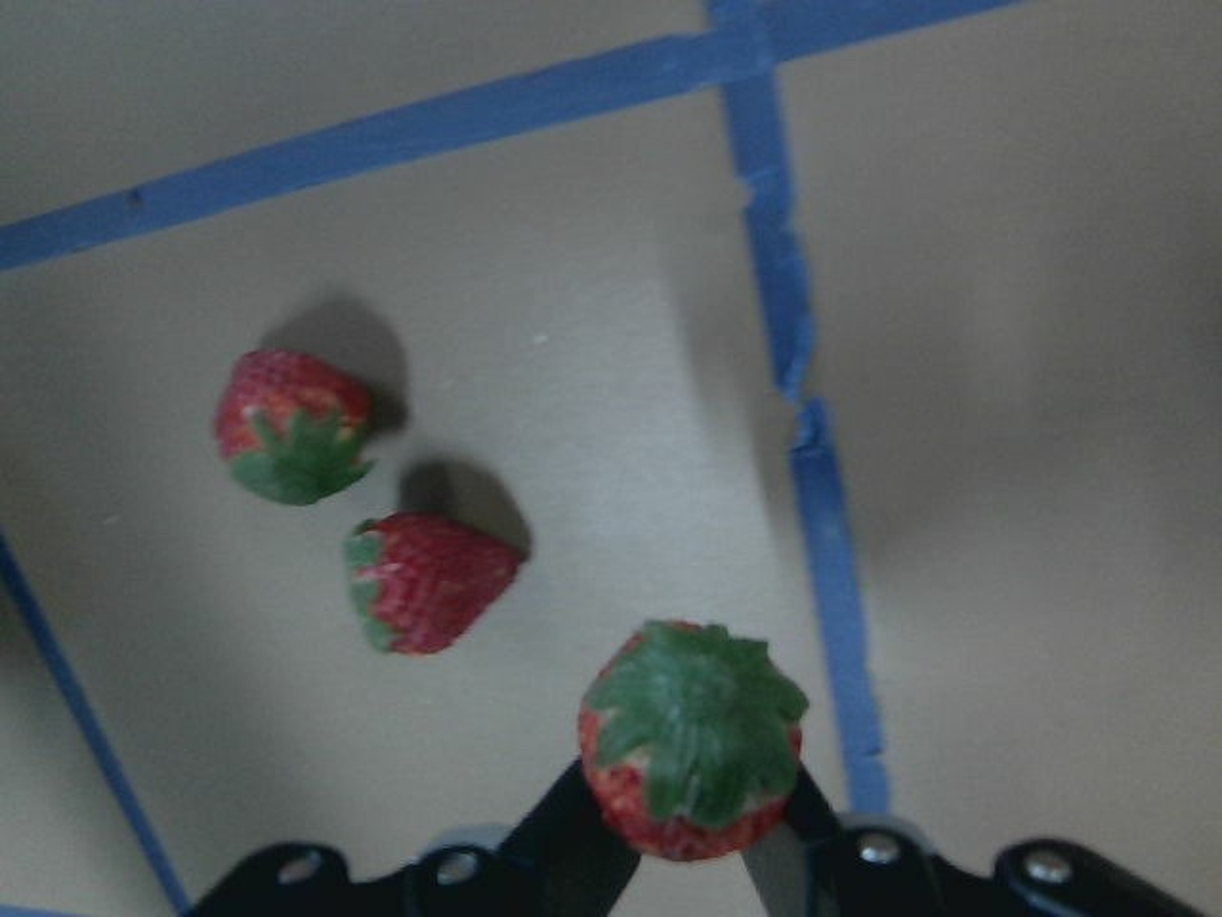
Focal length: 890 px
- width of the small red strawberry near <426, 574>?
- Around 31 mm across.
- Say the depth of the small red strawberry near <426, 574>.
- The depth is 185 mm.
